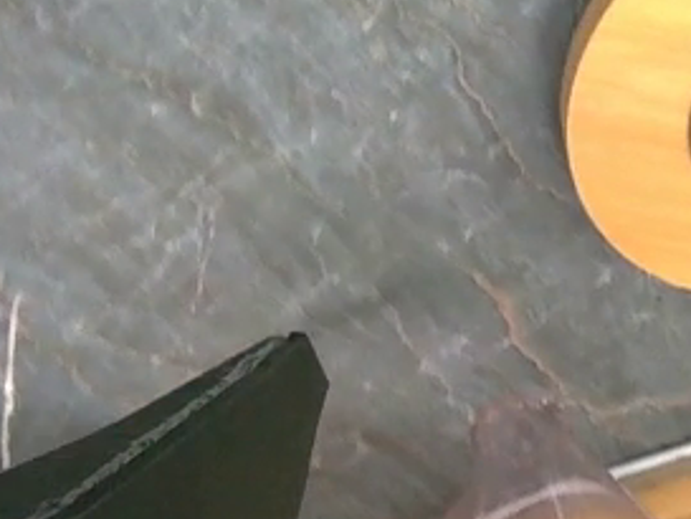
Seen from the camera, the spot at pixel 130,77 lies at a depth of 27.2 centimeters.
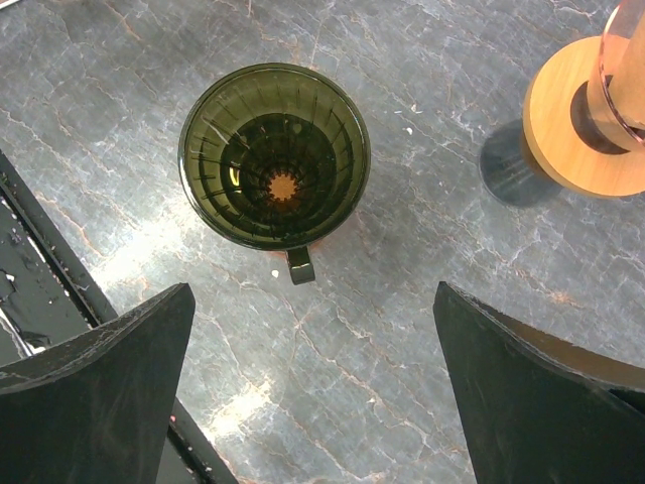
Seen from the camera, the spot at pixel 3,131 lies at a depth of 44.3 centimeters.
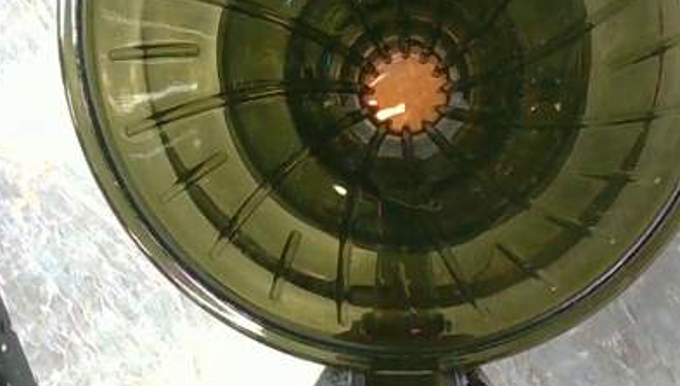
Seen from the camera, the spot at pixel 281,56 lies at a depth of 16.6 centimeters.
